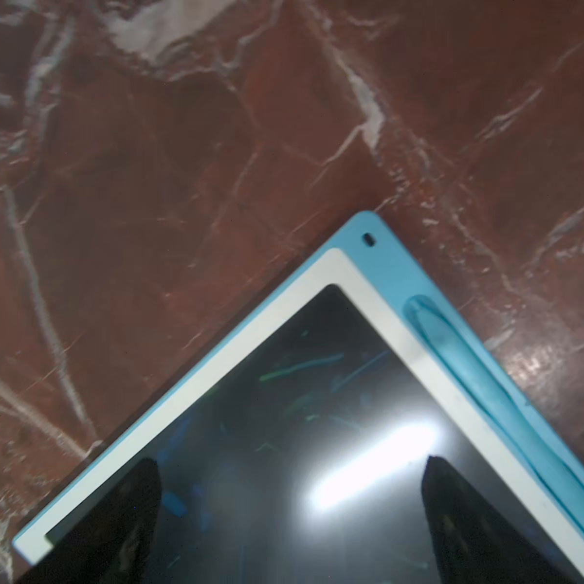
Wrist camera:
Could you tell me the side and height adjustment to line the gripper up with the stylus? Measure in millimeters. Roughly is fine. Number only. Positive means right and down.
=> (52, -23)
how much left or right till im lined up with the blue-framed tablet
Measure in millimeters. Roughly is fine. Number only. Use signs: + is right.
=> 24
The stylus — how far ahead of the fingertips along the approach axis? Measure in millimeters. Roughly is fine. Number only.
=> 35
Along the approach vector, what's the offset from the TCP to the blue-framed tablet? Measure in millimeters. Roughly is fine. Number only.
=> 38
